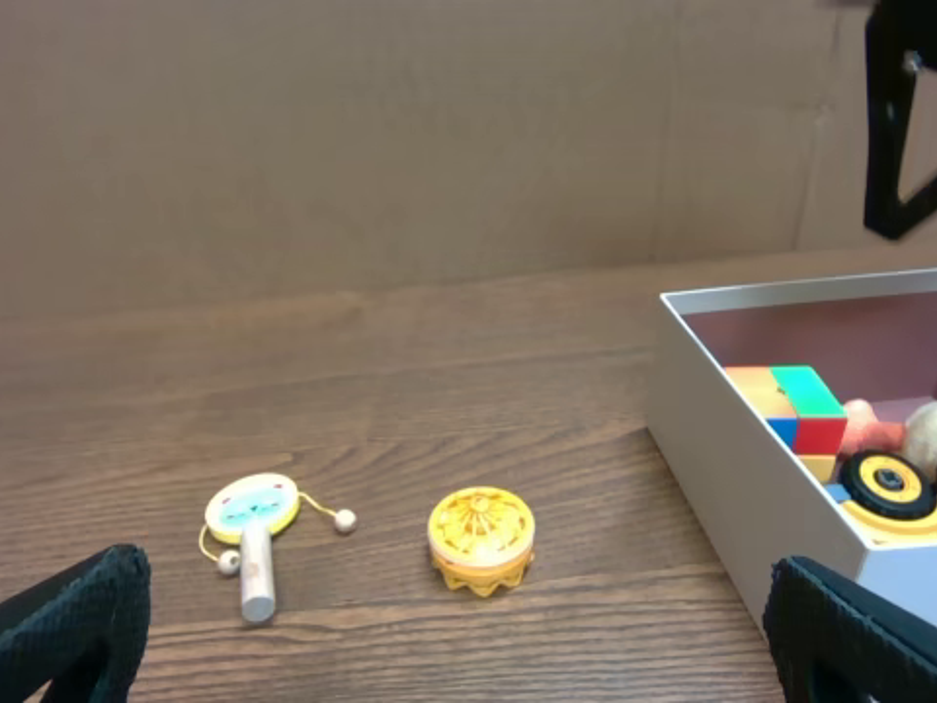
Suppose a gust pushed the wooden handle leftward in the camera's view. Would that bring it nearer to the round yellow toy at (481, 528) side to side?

No.

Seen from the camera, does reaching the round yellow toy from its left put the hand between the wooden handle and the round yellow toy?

Yes.

